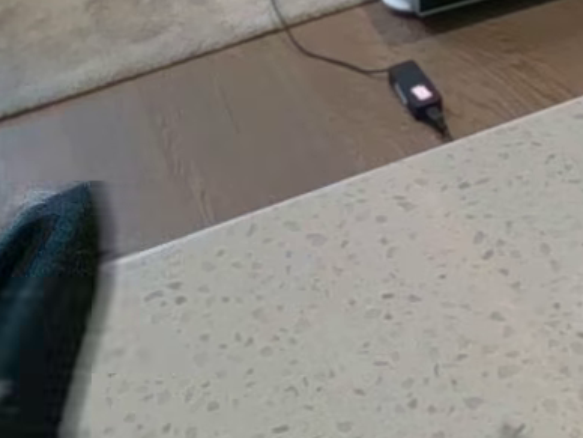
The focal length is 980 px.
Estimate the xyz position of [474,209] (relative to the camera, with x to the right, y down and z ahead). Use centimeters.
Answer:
(5.3, -0.3, 27.7)

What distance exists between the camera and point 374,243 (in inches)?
10.74

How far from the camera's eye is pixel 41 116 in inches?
61.15

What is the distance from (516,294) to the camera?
0.26 metres

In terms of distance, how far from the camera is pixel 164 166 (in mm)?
1446

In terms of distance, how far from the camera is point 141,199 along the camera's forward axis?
1.41 meters

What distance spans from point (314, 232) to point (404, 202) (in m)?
0.03

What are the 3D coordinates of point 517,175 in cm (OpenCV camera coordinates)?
(6.8, -1.3, 28.3)

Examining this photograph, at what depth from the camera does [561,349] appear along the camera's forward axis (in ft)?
0.80

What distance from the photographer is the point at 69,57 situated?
1623mm

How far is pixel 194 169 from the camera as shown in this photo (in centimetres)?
143.3

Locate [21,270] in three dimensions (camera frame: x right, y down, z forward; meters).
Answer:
(-0.022, 0.004, 0.082)

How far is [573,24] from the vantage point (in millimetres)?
1515
